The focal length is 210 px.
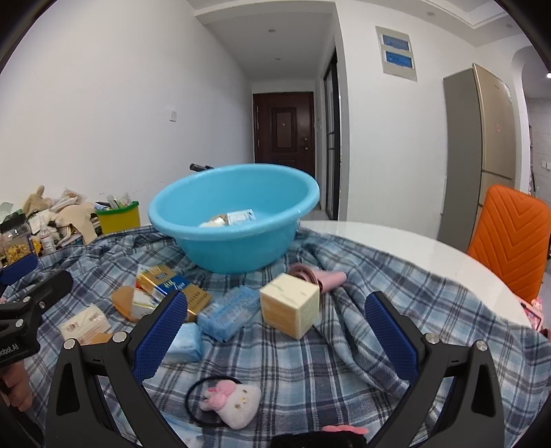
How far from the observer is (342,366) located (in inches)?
6.71

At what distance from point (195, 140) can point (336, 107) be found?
66.69 inches

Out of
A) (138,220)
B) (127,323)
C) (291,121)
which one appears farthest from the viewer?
(291,121)

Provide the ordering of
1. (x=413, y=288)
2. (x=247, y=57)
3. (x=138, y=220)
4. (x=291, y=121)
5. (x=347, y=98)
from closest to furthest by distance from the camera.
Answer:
(x=413, y=288) < (x=138, y=220) < (x=347, y=98) < (x=247, y=57) < (x=291, y=121)

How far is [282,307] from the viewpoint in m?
0.20

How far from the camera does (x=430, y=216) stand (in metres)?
1.51

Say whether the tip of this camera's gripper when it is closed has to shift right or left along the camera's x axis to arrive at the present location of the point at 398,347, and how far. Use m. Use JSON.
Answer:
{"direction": "right", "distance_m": 0.049}

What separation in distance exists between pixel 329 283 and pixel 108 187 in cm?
103.3

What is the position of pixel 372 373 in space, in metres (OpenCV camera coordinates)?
(0.084, 0.121, 0.136)

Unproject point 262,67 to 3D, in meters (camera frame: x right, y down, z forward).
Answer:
(-0.199, -2.756, 2.774)

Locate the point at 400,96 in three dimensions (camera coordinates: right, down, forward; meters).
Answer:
(0.994, -1.060, 1.193)

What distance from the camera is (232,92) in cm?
243.8

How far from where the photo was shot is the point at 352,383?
0.491 ft

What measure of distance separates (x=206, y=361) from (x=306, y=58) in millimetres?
3612

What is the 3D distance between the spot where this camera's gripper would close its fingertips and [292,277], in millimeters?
111

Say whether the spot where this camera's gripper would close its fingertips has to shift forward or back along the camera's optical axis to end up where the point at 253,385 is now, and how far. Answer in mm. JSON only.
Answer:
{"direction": "forward", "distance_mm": 25}

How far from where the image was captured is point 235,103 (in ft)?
8.64

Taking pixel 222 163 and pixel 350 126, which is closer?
pixel 350 126

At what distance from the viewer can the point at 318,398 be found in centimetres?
13.9

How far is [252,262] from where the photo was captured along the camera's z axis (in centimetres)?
32.4

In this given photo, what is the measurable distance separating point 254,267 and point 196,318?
13.8 centimetres

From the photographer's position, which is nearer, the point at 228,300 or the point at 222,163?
the point at 228,300

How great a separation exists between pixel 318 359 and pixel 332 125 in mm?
2742

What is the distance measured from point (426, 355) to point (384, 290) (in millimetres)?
241

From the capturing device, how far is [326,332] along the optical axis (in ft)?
0.67

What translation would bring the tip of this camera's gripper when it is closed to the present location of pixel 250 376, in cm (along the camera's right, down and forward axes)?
(-2.3, 10.1, 3.6)
